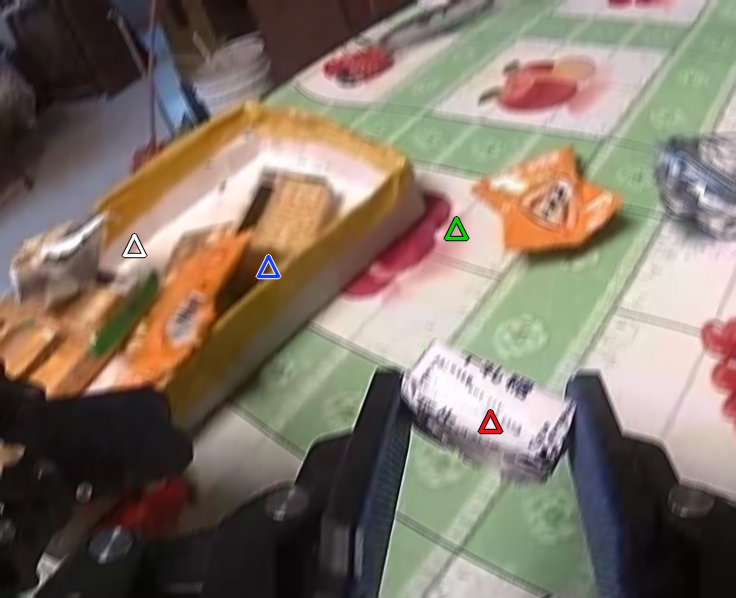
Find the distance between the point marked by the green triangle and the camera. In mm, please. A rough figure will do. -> 326
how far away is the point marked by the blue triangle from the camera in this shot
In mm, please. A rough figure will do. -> 311
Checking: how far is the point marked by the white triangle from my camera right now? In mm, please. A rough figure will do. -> 414
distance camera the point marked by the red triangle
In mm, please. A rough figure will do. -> 107
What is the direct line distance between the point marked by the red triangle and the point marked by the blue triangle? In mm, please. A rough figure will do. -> 220
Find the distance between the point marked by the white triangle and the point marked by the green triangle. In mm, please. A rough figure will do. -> 237
